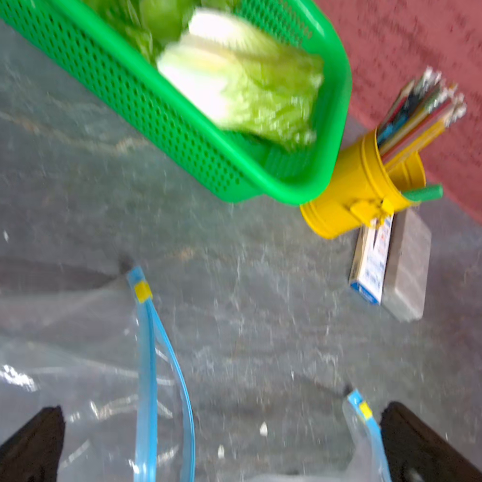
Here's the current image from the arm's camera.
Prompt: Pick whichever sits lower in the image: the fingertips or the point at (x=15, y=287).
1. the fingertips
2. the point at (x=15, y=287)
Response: 1

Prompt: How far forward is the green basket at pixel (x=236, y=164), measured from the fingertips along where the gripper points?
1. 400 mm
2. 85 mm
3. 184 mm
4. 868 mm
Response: 3

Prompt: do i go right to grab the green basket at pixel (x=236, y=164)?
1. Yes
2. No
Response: 1

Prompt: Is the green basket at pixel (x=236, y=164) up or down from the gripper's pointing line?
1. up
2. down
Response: 1

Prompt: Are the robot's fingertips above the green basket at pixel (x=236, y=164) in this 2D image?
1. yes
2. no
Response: 2

